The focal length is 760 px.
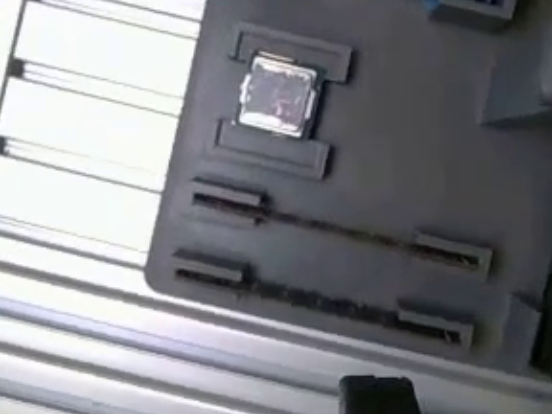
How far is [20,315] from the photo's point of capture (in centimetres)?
39.2

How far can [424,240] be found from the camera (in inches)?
13.87

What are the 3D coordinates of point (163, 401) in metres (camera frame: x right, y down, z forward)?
(-0.055, 0.097, 0.388)

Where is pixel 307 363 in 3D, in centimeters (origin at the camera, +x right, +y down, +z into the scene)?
(1.6, 7.7, 38.2)

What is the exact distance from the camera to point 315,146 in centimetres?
35.8

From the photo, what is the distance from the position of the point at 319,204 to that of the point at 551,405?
0.507ft

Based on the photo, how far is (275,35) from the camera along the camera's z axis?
0.355m

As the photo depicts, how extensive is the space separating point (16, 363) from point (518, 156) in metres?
0.270

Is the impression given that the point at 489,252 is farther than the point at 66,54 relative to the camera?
No

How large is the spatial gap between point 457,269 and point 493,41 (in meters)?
0.112

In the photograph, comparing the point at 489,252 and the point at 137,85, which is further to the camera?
the point at 137,85

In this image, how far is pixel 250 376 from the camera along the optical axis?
15.13 inches

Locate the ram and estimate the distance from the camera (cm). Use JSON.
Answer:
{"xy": [332, 229], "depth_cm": 36.8}

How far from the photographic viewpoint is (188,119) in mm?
370

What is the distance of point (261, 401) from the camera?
1.262 ft

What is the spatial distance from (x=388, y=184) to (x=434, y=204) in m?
0.024

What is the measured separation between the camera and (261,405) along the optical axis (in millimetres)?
385
